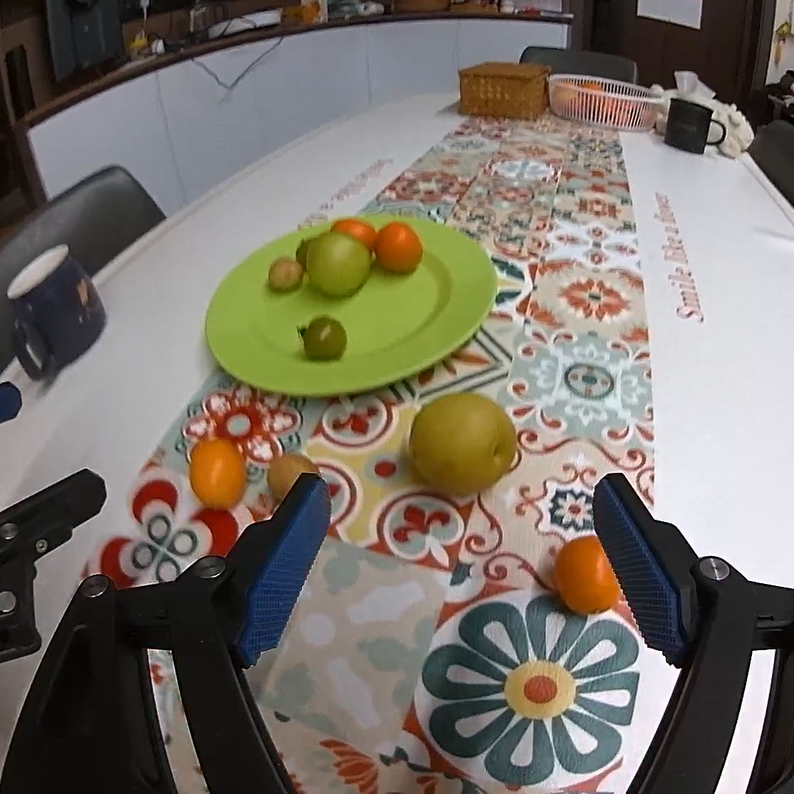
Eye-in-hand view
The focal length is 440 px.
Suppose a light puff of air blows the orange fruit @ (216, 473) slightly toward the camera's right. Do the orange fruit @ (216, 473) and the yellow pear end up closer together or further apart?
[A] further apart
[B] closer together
B
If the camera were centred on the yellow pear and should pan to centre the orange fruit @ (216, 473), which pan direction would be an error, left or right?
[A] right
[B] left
A
